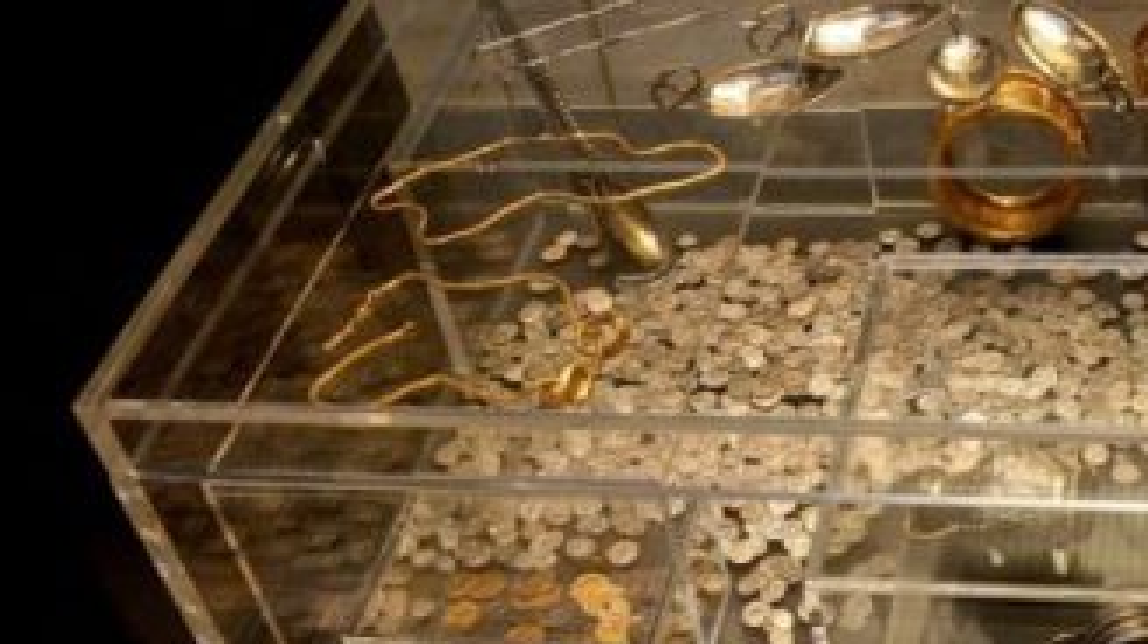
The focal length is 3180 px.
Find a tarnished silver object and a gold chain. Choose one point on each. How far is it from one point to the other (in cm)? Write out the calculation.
Tarnished silver object: at (747, 89), depth: about 137.0 cm
Gold chain: at (530, 201), depth: about 137.6 cm
Gap in the image plane: about 10.6 cm
Depth gap = 137.6 - 137.0 = 0.6 cm
Total distance = sqrt(gap in the image plane^2 + depth gap^2) = sqrt(10.6^2 + 0.6^2) = 10.6 cm
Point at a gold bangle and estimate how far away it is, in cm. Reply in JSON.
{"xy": [999, 204], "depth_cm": 135.3}
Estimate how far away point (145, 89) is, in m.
1.30
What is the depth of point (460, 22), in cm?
141.7
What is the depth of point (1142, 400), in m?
1.26
